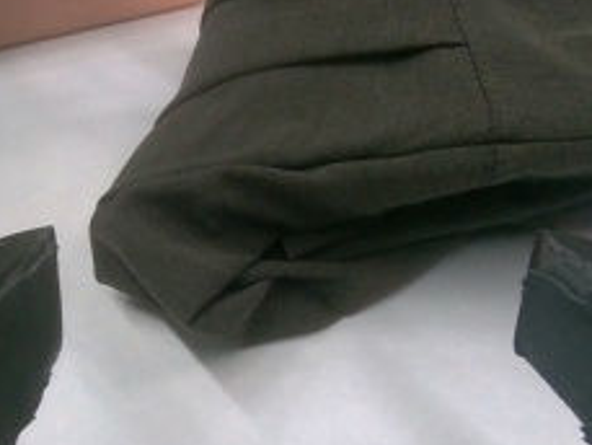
In this photo, of pixel column 352, row 322 and pixel column 221, row 192, the one closer to the camera is pixel column 221, row 192.
Seen from the camera, of pixel column 456, row 89 and pixel column 482, row 283 the further one is pixel column 482, row 283.
The z-distance from the camera to pixel column 140, row 249 is 18 cm.
From the viewpoint of this photo, pixel column 179, row 303 is 18 cm away.
